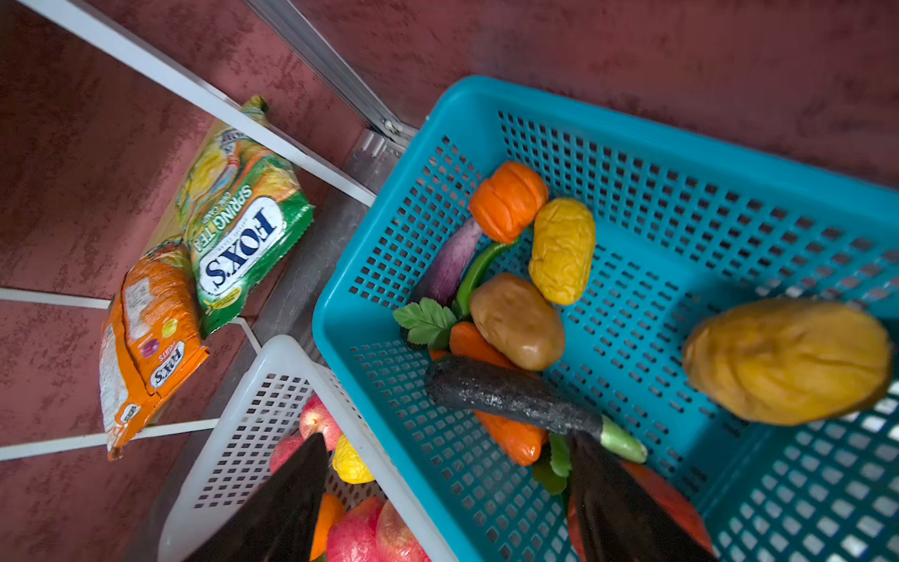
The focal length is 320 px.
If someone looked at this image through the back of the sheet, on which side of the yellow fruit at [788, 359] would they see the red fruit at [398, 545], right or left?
Right

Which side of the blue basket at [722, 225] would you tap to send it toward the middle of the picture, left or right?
Right

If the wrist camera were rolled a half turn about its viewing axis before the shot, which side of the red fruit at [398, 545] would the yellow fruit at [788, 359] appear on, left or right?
Left

